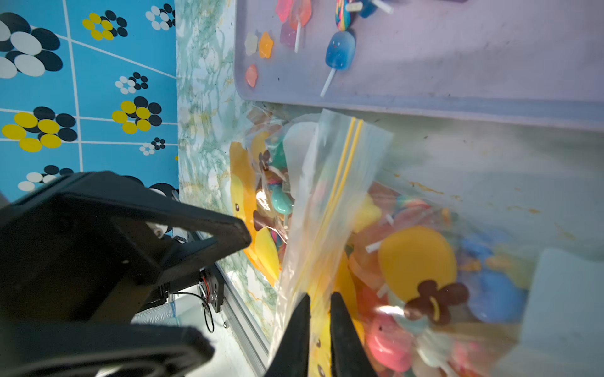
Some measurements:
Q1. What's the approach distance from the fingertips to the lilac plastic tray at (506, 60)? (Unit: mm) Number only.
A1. 39

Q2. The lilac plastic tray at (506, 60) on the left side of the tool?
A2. No

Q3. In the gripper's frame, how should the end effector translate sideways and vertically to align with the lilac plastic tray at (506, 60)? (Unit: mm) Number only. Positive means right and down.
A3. [80, -92]

